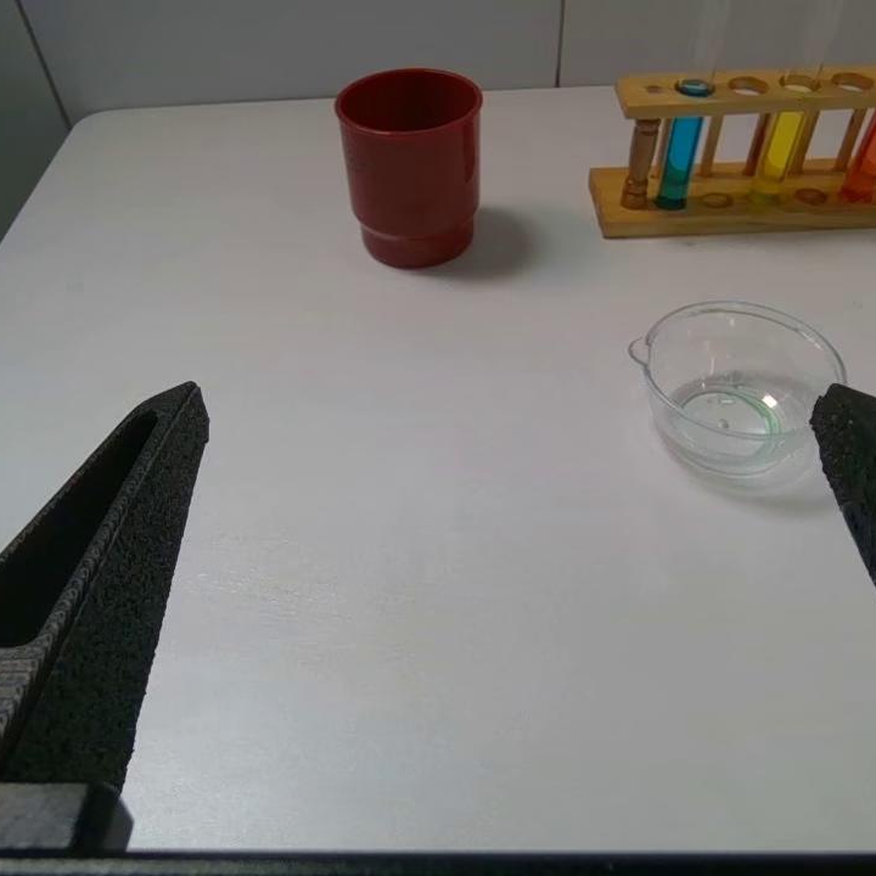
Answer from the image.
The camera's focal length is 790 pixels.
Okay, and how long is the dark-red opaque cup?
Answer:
~0.115 m
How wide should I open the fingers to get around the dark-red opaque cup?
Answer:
~0.073 m
